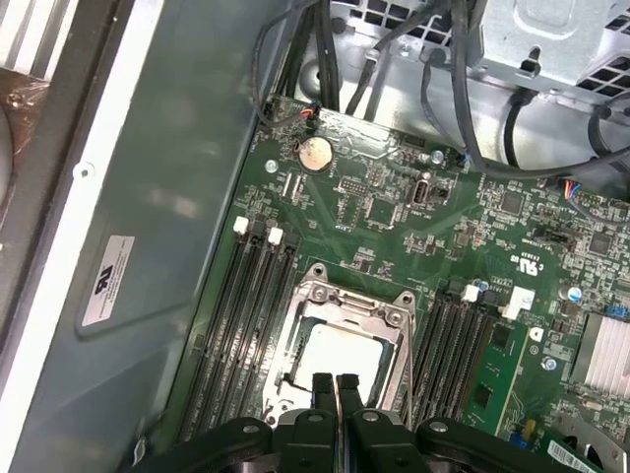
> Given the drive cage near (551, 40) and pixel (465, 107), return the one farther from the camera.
Pixel (465, 107), I'd say.
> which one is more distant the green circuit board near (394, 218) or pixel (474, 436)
It would be the green circuit board near (394, 218).
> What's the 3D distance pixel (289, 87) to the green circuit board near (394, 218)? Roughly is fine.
Somewhere around 0.11 meters.
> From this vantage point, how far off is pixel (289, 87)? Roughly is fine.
It's roughly 0.25 meters from the lens.
